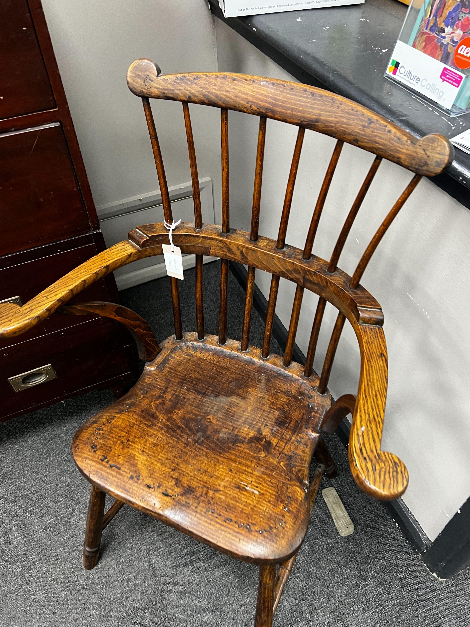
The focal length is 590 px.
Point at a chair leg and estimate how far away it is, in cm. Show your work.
Pixel: (93, 528)
Edge pixels: (89, 570), (98, 489)
Span in the image = sqrt((98 - 89)**2 + (570 - 489)**2) = 81 px
Actual span ~ 20.4 cm
Depth = focal length * actual span / span in the image = 590 * 20.4 / 81 = 148.6 cm
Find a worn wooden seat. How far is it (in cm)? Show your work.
Pixel: (213, 446)
Edge pixels: (104, 410), (307, 479)
Span in the image = sqrt((307 - 104)**2 + (479 - 410)**2) = 214 px
Actual span ~ 45.7 cm
Depth = focal length * actual span / span in the image = 590 * 45.7 / 214 = 126.0 cm
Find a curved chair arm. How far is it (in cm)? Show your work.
Pixel: (370, 421)
Edge pixels: (366, 325), (379, 499)
Span in the image = sqrt((379 - 366)**2 + (499 - 325)**2) = 174 px
Actual span ~ 29.2 cm
Depth = focal length * actual span / span in the image = 590 * 29.2 / 174 = 99.0 cm
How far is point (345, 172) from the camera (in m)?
1.404
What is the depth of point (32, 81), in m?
1.203
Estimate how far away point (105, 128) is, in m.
1.884
